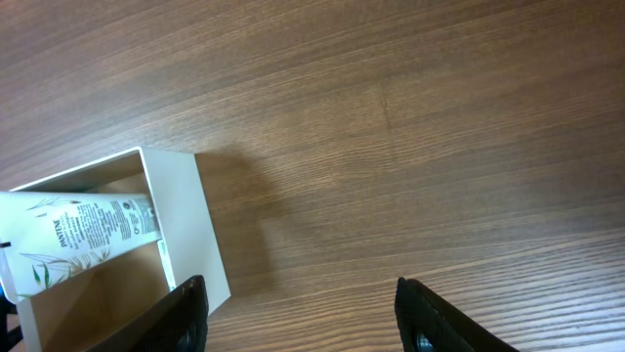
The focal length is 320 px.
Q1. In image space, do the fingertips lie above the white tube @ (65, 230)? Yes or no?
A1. No.

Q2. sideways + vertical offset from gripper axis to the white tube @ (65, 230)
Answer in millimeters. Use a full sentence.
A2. To line the gripper up with the white tube @ (65, 230) in its own frame, it should move 185 millimeters to the left and 65 millimeters down.

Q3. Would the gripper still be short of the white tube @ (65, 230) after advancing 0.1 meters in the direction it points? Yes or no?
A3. yes

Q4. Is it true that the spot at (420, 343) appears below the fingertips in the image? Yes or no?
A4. Yes.

